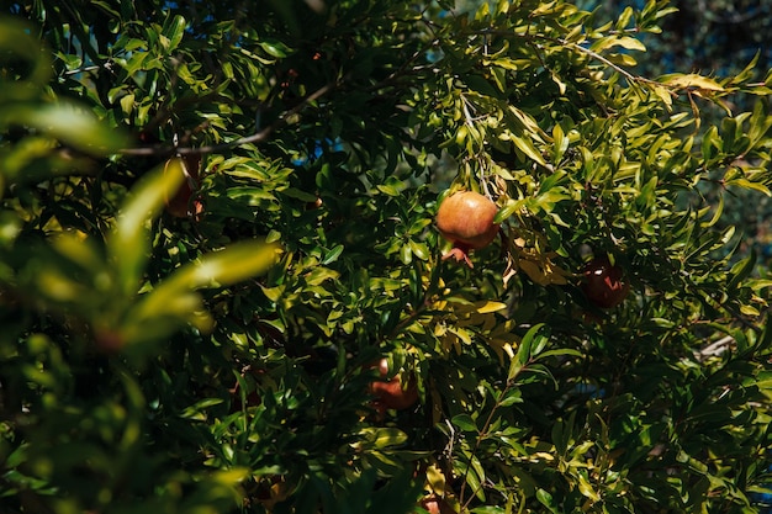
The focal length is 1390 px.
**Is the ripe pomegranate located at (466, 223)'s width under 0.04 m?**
No.

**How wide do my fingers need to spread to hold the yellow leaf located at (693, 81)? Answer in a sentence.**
The yellow leaf located at (693, 81) measures 0.02 m across.

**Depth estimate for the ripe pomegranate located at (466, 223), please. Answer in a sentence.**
Looking through the camera, the ripe pomegranate located at (466, 223) is about 1.66 m away.

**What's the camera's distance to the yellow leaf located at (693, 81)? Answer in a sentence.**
Measured from the camera, the yellow leaf located at (693, 81) is 1.79 m away.

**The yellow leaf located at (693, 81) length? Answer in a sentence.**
End to end, the yellow leaf located at (693, 81) spans about 0.08 m.

